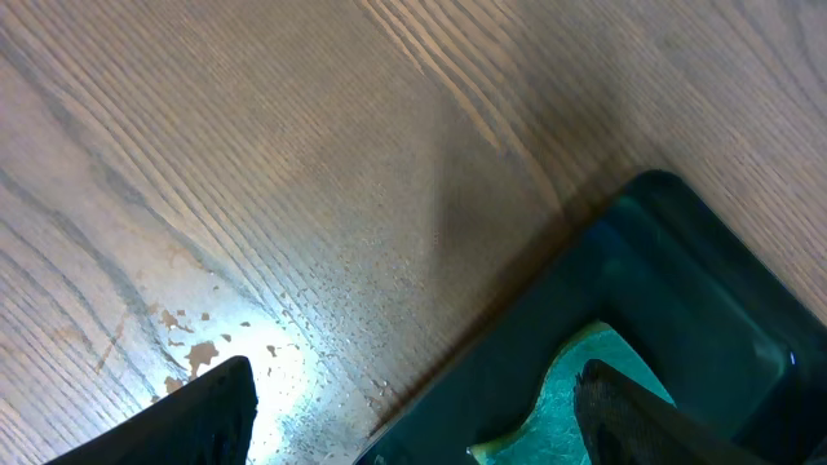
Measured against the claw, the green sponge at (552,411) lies right.
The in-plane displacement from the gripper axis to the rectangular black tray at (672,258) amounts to 17 centimeters right and 7 centimeters down.
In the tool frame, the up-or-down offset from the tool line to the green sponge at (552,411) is 13 centimeters down.
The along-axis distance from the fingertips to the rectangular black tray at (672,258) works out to 18 centimeters.
